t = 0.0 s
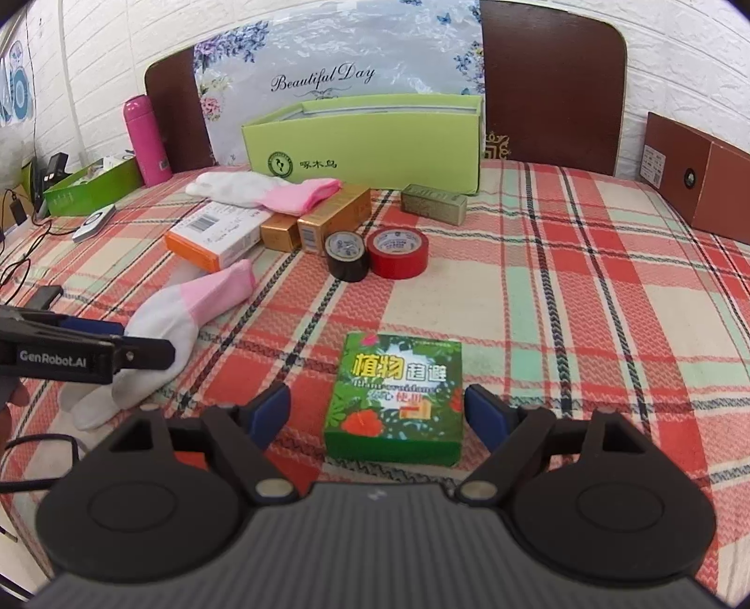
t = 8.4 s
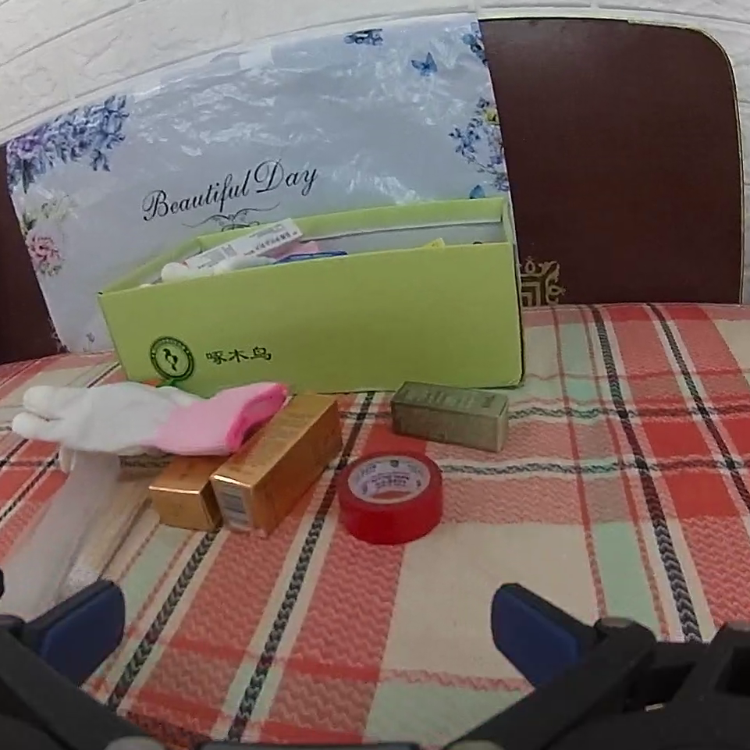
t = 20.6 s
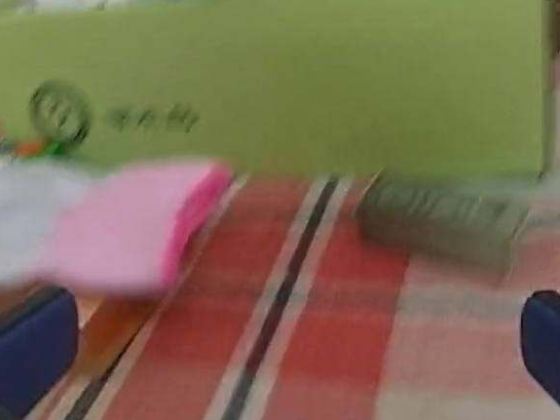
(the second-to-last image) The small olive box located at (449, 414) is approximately 3.0 centimetres in width.
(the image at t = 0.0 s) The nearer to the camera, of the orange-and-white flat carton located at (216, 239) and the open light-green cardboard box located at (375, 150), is the orange-and-white flat carton.
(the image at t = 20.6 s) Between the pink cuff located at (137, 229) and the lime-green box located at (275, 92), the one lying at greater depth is the lime-green box.
